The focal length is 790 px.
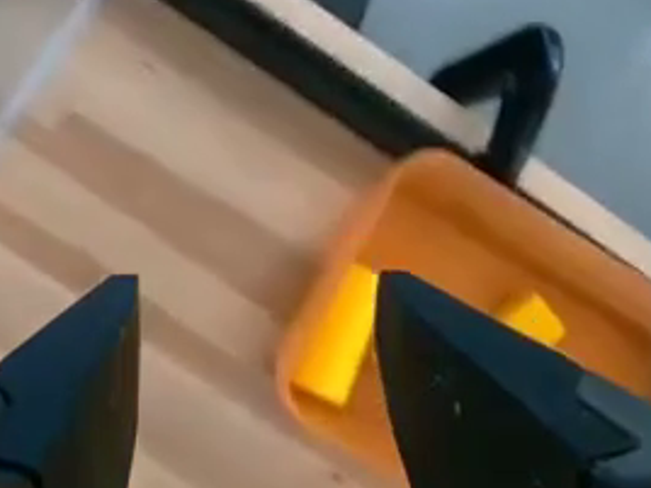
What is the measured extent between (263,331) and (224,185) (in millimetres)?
73

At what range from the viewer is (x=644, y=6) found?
59.25 inches

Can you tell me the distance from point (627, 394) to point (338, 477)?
1.113 feet

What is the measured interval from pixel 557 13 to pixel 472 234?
1162mm

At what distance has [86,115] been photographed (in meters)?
0.366

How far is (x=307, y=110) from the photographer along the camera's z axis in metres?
0.399

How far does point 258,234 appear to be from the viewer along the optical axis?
0.390 m

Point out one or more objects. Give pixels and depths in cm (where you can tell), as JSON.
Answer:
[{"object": "orange tray", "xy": [542, 256], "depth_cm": 40.3}, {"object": "clear tray", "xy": [8, 95]}]

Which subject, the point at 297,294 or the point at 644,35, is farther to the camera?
the point at 644,35

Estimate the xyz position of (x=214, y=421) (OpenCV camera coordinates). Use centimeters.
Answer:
(-5.4, 8.4, 38.3)

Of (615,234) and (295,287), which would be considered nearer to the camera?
(295,287)

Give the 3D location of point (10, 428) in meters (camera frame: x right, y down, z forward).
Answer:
(-0.026, 0.015, 0.063)

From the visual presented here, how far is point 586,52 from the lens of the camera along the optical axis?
1.464m

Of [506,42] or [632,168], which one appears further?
[632,168]

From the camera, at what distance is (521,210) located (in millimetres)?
358

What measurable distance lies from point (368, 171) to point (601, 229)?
0.416 feet

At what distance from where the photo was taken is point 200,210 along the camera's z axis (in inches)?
15.04

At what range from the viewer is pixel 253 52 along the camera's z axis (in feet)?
1.258
